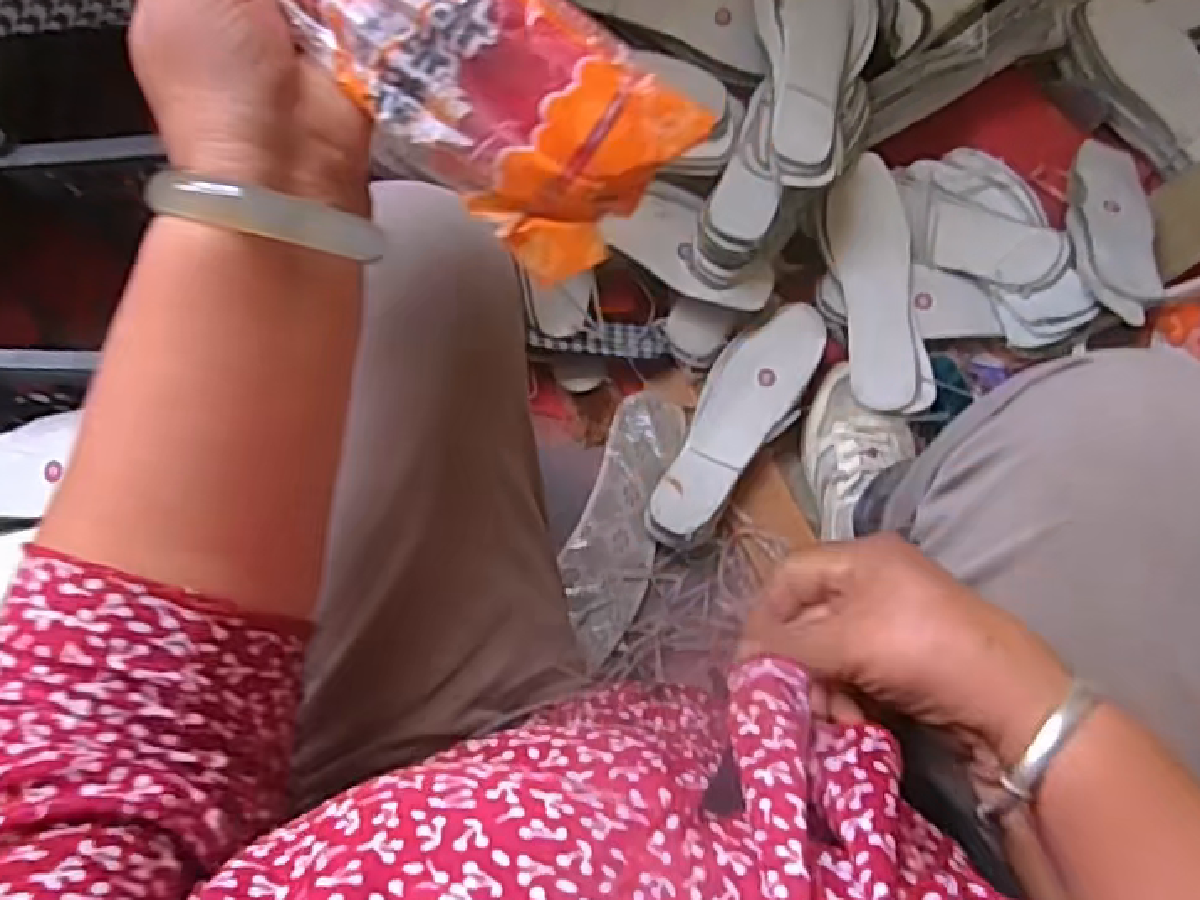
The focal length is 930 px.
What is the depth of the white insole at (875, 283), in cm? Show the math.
Edge pixels: (860, 153), (890, 413)
Physical span: about 23.0 cm
Span in the image = sqrt((890 - 860)^2 + (413 - 153)^2) = 262 px
Depth = focal length * physical span / span in the image = 930 * 23.0 / 262 = 81.6 cm
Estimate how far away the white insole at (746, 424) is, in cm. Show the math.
Edge pixels: (803, 303), (665, 546)
Physical span: about 24.1 cm
Span in the image = sqrt((803 - 665)^2 + (546 - 303)^2) = 279 px
Depth = focal length * physical span / span in the image = 930 * 24.1 / 279 = 80.3 cm
